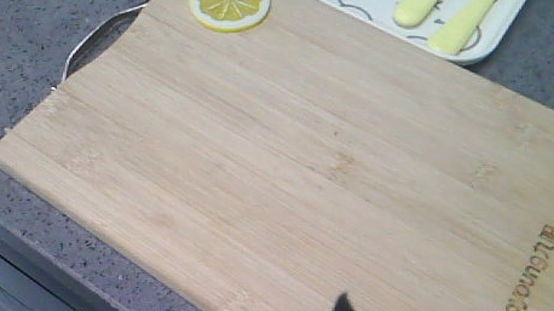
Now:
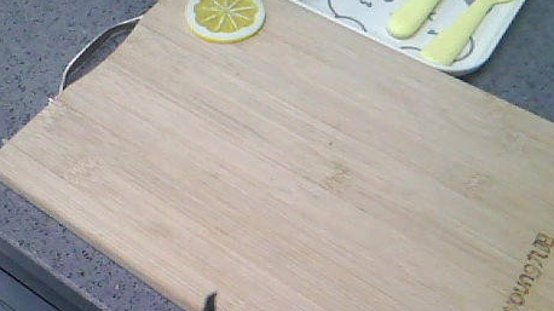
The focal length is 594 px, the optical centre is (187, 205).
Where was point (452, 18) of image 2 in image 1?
[460, 7]
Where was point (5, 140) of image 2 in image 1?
[7, 130]
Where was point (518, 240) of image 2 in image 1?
[524, 231]
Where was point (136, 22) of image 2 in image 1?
[139, 10]
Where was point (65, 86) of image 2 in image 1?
[68, 75]
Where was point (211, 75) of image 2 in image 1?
[215, 64]
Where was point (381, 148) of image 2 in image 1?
[387, 138]
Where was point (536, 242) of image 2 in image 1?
[542, 234]
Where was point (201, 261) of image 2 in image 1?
[204, 252]
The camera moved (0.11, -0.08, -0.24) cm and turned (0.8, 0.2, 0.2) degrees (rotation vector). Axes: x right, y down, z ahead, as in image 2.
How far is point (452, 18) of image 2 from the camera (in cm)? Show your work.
In image 1: (460, 7)
Lens distortion: small
Corrected for the turn = (460, 7) rotated by (-0.8, -0.2, -0.2) degrees = (456, 16)
Shift in x = 456 - 452 = 4 px, too small to triangulate
Estimated depth ≈ 45.3 cm
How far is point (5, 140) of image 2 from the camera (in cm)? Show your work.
In image 1: (7, 130)
Lens distortion: small
Corrected for the turn = (7, 130) rotated by (-0.8, -0.2, -0.2) degrees = (5, 139)
Shift in y = 139 - 140 = -1 px, too small to triangulate
Estimated depth ≈ 40.6 cm
